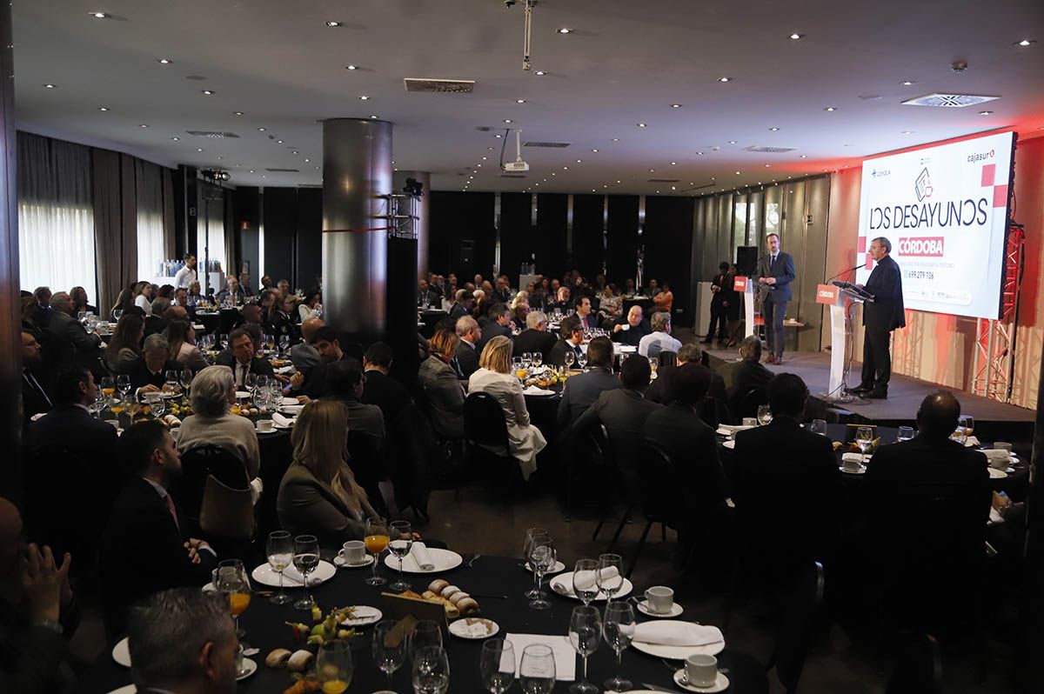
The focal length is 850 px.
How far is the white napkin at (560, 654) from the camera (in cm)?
256.8
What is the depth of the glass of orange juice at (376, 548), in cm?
310.2
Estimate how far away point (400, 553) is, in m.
3.130
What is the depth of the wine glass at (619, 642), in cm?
245.7
